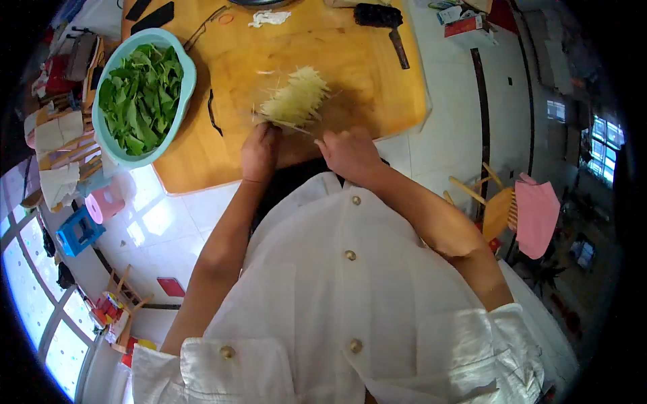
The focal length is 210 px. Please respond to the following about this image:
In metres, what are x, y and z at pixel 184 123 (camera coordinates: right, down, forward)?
(-0.312, -0.177, 0.404)

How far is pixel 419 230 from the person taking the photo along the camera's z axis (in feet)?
0.93

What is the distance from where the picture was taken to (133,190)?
1379 mm

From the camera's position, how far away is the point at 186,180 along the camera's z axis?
0.47 meters

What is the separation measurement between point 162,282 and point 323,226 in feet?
8.42

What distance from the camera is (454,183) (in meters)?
1.46

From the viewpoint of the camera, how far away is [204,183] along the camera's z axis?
47.9 cm

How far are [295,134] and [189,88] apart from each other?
244 mm

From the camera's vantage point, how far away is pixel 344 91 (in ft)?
1.34

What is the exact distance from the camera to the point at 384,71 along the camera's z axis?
40.6 cm

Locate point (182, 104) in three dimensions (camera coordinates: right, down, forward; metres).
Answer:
(-0.240, -0.169, 0.293)

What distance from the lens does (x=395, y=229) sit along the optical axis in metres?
0.24

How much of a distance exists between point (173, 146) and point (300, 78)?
0.35 meters

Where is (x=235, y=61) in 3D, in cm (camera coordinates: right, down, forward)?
(-17.3, -29.7, 35.7)

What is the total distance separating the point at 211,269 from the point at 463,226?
1.278ft

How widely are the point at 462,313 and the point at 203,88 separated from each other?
22.14 inches

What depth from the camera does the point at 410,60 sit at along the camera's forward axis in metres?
0.41
